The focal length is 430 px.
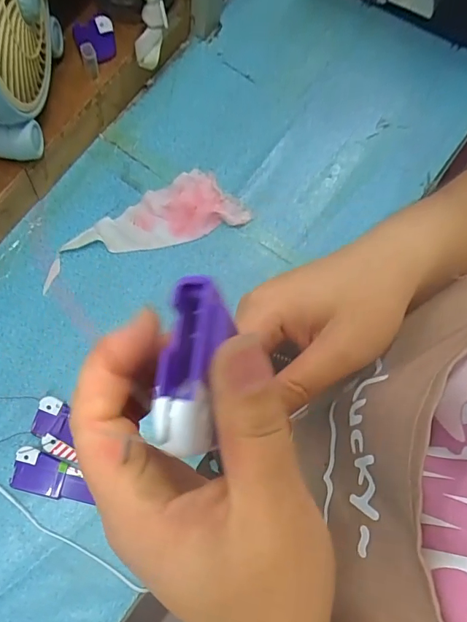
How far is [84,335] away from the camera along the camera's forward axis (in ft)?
1.809

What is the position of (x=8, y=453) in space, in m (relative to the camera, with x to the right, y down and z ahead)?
(-0.278, 0.177, 0.469)

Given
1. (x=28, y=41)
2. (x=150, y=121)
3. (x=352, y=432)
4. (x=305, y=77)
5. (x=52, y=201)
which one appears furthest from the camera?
(x=305, y=77)

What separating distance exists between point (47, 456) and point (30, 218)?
0.332 meters

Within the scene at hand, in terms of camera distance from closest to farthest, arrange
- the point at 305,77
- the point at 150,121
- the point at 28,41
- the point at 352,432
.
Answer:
the point at 352,432
the point at 28,41
the point at 150,121
the point at 305,77

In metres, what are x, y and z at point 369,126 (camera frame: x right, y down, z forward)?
(0.185, -0.249, 0.750)

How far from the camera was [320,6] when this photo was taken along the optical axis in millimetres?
817

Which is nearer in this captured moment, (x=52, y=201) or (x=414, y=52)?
(x=52, y=201)

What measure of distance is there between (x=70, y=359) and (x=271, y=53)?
561mm

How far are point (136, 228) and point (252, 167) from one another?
0.195m

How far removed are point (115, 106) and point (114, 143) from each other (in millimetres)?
54

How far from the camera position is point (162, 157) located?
0.670m

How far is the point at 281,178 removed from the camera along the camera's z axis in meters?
0.689

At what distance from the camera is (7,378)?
1.675ft

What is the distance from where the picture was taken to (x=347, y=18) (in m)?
0.834

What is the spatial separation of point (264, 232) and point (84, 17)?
1.248 ft

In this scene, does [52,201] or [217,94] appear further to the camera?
[217,94]

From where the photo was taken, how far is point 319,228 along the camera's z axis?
2.187 ft

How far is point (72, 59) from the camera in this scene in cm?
64.7

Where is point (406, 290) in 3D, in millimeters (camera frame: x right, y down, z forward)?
(80, -4, 232)

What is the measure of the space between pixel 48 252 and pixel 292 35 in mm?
505

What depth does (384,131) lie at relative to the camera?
0.752m
